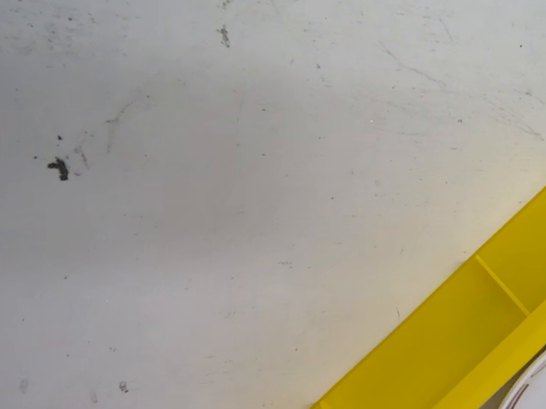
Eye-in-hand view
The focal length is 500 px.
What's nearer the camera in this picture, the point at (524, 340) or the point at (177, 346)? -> The point at (524, 340).
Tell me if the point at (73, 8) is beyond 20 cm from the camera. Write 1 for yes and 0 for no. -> 1
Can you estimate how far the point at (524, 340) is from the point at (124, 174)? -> 24.0 cm.
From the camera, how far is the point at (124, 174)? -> 30.4 cm.
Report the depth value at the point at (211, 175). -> 30.9 cm.
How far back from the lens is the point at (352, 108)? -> 30.1 cm.
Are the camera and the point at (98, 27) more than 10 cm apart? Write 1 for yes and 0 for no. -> 1
